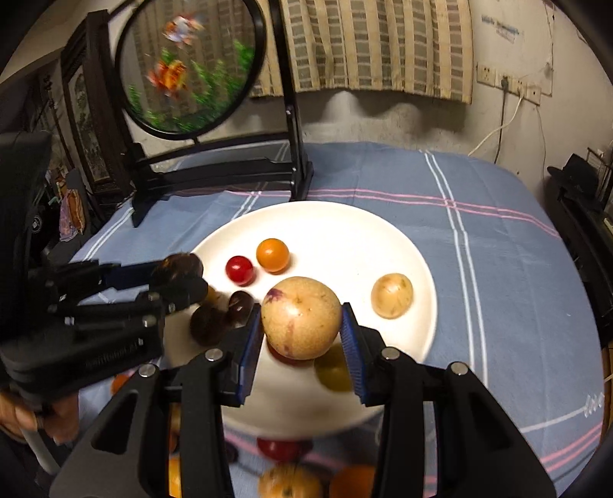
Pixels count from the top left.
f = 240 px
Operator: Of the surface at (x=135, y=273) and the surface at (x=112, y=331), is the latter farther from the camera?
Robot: no
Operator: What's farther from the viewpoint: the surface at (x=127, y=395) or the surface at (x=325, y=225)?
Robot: the surface at (x=325, y=225)
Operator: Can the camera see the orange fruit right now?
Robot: yes
